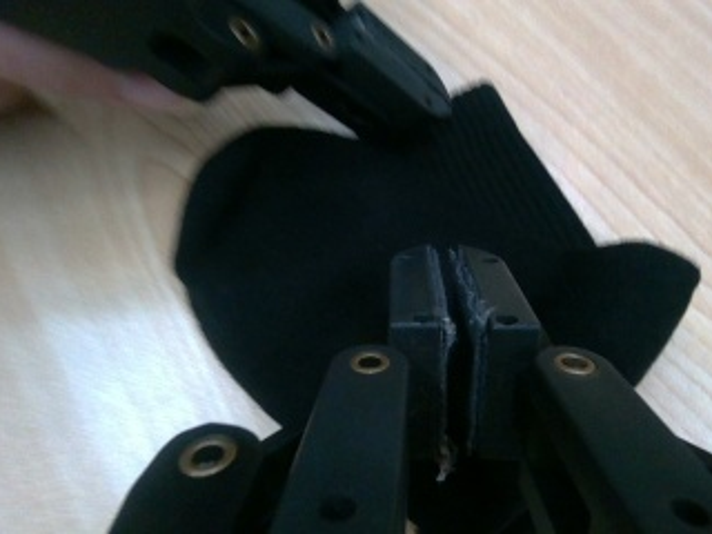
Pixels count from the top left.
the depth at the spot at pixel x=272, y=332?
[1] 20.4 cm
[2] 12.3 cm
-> [2] 12.3 cm
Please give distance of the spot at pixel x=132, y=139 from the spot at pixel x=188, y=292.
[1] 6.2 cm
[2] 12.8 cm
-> [1] 6.2 cm
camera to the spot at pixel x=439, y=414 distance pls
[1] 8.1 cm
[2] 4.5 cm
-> [1] 8.1 cm
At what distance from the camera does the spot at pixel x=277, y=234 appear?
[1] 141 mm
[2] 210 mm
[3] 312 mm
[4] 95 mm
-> [1] 141 mm
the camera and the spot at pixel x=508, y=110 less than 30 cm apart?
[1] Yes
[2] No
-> [1] Yes
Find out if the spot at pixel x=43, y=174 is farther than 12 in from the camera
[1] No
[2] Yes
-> [1] No
